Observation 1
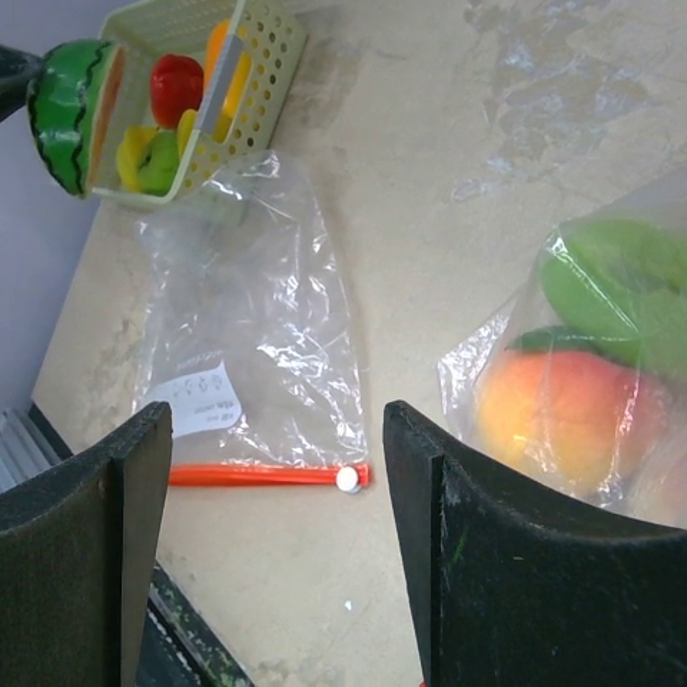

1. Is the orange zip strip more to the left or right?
left
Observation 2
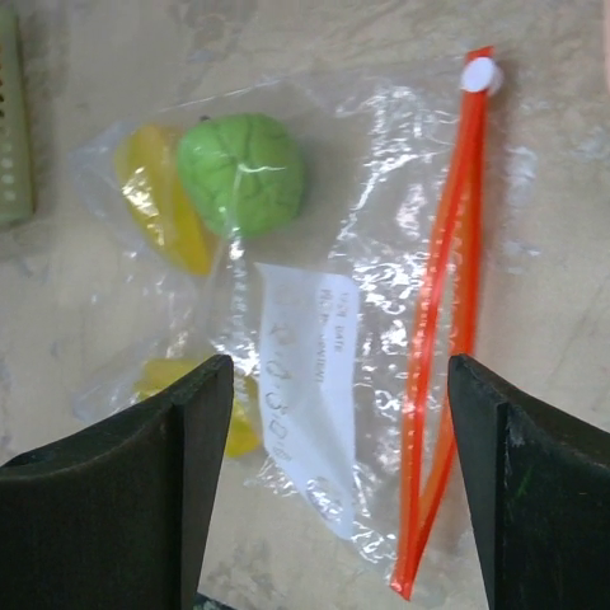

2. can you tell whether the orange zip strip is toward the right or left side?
right
